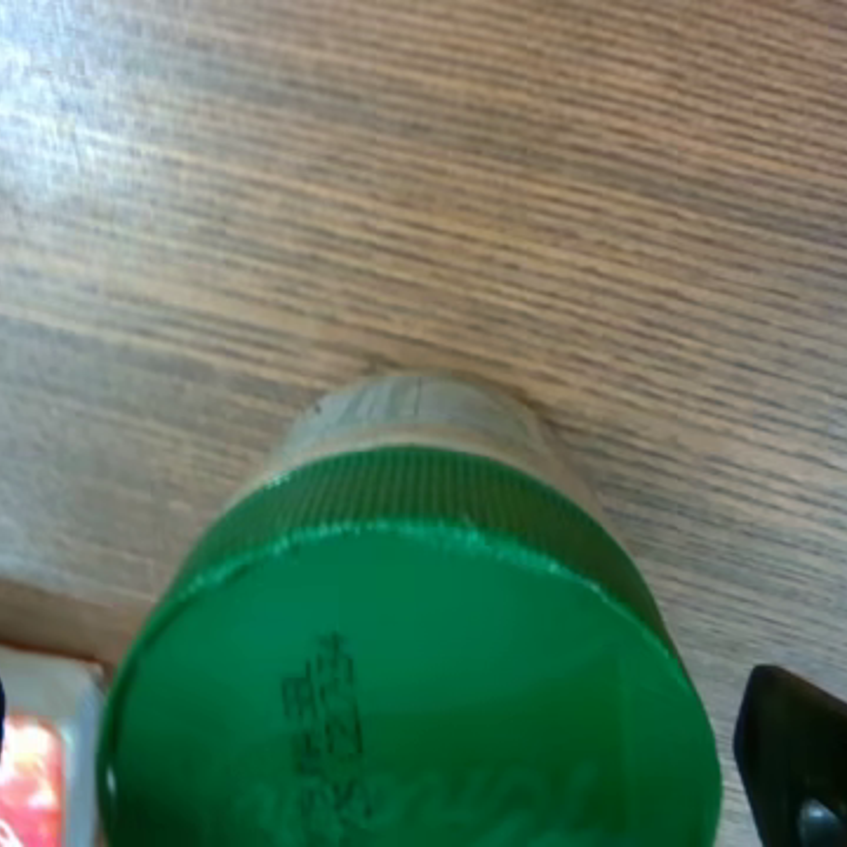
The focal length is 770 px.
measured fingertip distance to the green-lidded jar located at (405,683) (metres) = 0.024
